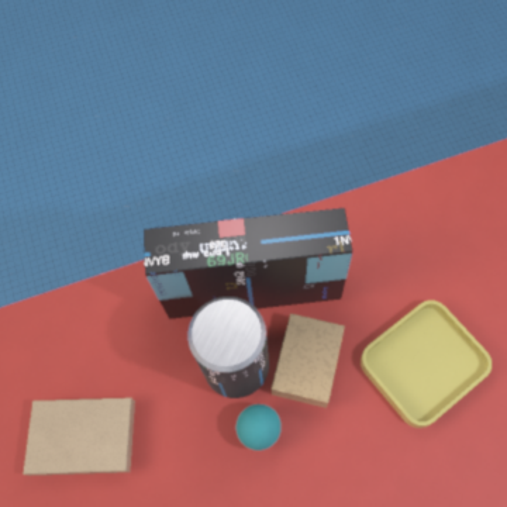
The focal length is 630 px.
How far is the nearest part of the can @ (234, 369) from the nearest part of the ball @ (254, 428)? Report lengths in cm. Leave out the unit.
1.3

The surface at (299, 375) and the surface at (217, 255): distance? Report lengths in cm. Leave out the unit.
14.8

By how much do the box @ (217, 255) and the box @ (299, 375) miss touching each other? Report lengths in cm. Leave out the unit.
1.8

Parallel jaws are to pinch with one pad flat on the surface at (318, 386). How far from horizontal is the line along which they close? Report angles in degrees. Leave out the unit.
90

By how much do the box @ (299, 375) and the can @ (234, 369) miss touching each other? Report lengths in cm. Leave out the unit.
0.9

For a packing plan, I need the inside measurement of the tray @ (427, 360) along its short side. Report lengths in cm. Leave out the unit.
8.9

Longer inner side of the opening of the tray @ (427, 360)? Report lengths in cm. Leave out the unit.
10.0

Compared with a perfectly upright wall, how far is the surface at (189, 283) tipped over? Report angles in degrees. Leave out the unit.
0

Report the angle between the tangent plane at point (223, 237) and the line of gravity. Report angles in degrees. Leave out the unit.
90

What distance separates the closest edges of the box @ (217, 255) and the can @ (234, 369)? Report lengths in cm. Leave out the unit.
2.6

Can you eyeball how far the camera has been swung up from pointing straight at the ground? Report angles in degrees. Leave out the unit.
24

